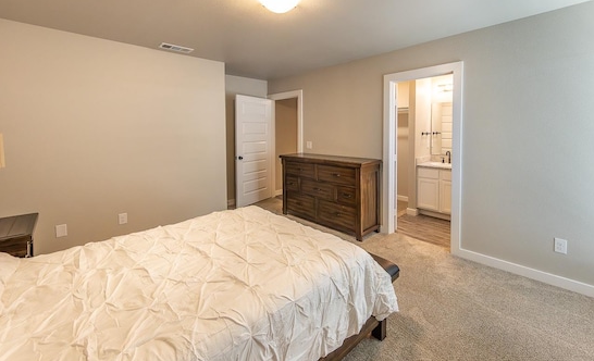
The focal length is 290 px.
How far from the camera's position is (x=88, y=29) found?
3037 mm

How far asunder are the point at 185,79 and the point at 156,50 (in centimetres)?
45

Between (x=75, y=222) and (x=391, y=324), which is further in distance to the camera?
(x=75, y=222)

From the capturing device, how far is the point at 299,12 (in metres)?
2.52

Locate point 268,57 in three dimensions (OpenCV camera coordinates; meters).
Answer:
(-0.37, -1.63, 3.91)

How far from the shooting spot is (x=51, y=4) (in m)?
2.48

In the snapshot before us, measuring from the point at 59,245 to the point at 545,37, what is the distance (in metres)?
5.10

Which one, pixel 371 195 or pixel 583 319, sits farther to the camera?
pixel 371 195

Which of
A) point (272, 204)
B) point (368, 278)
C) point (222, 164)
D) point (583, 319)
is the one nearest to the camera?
point (368, 278)

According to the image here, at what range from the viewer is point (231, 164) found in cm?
532

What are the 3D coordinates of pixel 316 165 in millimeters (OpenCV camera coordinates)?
(279, -205, 4099)

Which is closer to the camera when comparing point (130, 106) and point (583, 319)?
point (583, 319)

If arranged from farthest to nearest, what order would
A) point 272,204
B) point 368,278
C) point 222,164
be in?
point 272,204 > point 222,164 > point 368,278

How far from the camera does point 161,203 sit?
3.86m

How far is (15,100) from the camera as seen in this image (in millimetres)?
2874

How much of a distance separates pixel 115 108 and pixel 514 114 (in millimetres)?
4183

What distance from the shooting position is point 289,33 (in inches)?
119

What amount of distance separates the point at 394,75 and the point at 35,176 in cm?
400

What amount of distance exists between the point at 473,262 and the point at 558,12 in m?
2.39

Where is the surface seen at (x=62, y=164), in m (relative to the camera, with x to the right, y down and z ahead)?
(-2.41, -0.16, 3.15)

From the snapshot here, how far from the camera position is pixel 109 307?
1303 millimetres

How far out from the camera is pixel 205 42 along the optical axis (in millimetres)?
3377

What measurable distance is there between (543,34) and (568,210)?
154 centimetres
